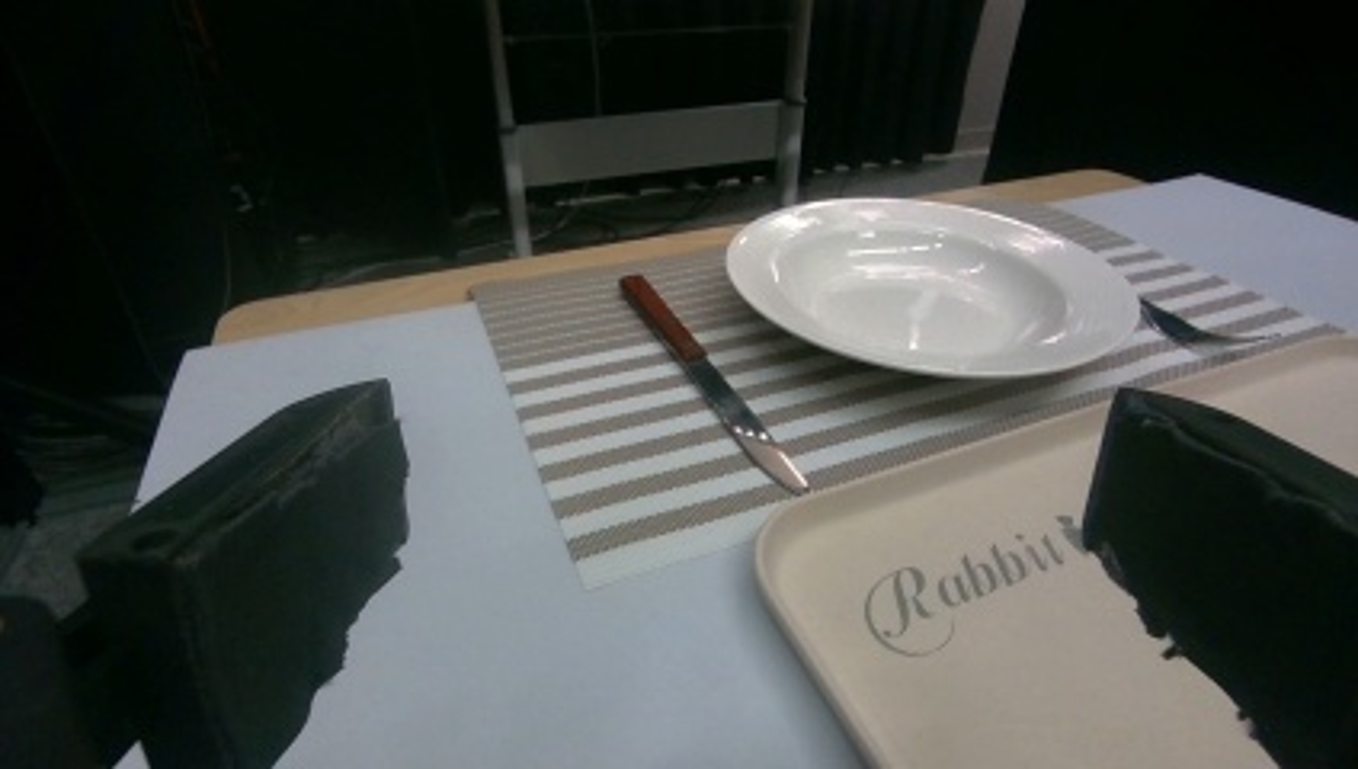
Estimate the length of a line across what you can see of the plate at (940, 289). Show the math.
Physical size ≈ 20.4 cm
Edge pixels: (729, 266), (1134, 311)
Apparent size = √((1134 − 729)² + (311 − 266)²) = 407 px
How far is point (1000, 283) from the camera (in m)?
0.412
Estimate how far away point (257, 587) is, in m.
0.065
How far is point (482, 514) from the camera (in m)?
0.275
